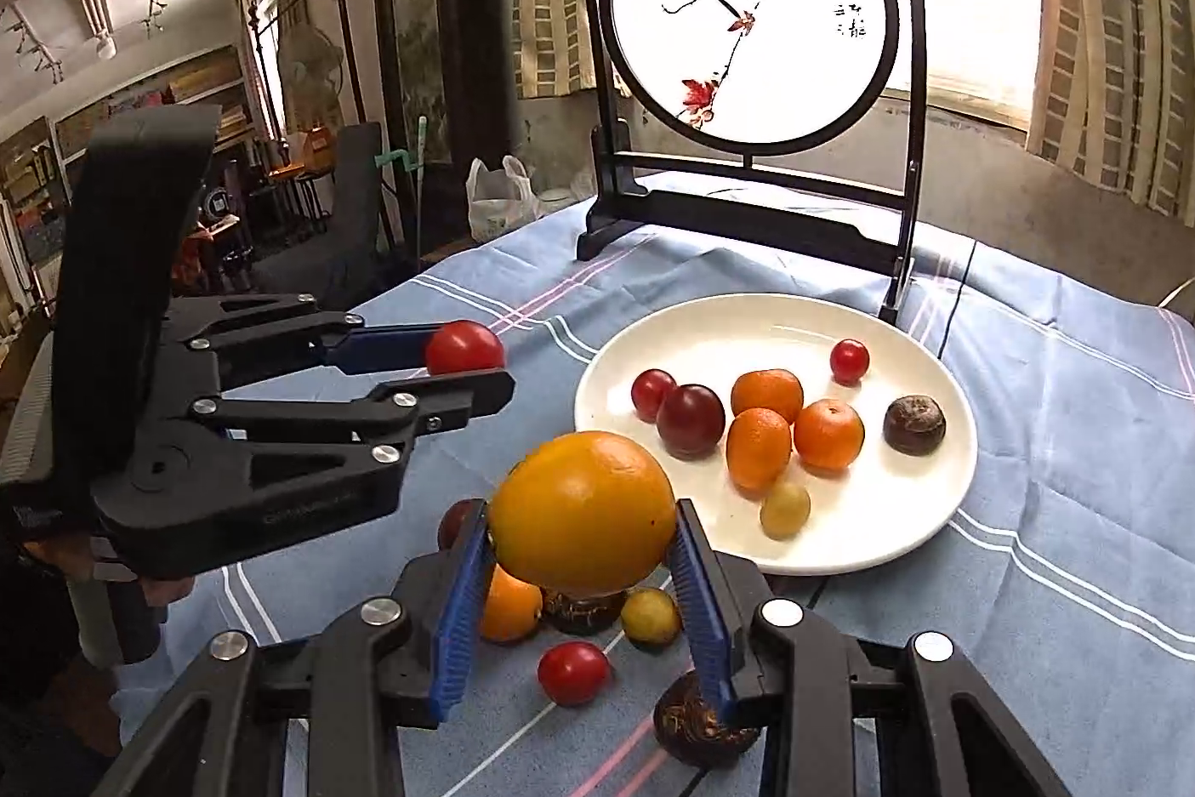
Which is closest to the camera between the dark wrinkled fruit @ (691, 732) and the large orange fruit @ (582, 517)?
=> the large orange fruit
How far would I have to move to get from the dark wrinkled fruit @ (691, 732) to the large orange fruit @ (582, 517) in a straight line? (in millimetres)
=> 131 millimetres
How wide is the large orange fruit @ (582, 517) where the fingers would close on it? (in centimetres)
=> 4.0 centimetres
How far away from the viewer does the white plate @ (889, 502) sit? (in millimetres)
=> 253 millimetres
